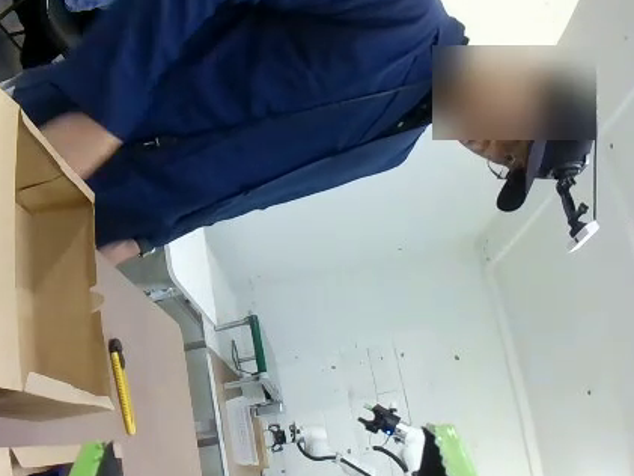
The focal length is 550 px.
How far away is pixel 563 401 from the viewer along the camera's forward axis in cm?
287.6

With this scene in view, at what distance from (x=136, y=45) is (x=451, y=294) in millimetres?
3431

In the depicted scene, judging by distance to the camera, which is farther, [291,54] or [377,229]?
[377,229]

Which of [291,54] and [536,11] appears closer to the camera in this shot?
[291,54]

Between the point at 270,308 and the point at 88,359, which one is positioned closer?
the point at 88,359

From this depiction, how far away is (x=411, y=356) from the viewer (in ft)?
11.740

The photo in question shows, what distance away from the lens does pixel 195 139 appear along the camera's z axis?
30.77 inches

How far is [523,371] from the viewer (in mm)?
3407

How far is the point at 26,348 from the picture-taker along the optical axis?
1.598 ft

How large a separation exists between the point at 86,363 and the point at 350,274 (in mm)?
3393

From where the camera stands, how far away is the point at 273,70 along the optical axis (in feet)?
2.427

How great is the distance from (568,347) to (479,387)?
82.3cm

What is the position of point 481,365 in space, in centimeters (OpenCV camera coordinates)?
(113.2, 84.2, 354.4)

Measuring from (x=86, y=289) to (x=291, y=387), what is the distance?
10.180 ft

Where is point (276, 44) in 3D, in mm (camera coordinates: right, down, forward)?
(-52, -270, 727)

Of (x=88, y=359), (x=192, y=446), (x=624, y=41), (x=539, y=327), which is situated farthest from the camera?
(x=539, y=327)

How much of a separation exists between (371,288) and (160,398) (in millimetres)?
2977

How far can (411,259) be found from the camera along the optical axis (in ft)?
12.833

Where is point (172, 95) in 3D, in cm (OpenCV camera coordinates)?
(-20.0, -20.5, 73.9)

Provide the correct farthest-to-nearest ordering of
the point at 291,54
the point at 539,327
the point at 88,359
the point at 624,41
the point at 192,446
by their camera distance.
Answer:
the point at 539,327 > the point at 624,41 > the point at 192,446 > the point at 291,54 > the point at 88,359

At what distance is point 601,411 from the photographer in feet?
8.175

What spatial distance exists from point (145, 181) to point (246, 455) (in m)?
1.638

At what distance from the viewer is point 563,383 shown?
2884mm
